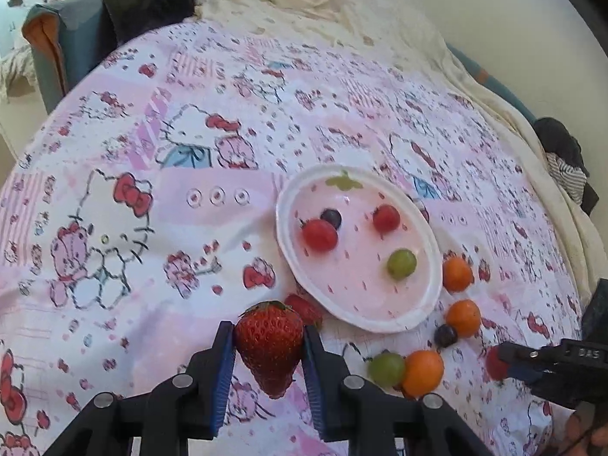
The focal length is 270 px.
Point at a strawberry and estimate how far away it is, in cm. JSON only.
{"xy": [268, 347], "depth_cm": 10.7}
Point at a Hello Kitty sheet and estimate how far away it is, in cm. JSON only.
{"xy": [126, 228], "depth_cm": 21.0}
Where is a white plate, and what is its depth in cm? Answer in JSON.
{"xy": [287, 245], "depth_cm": 22.8}
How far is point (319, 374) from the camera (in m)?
0.09
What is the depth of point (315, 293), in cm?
21.0
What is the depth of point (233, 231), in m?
0.24
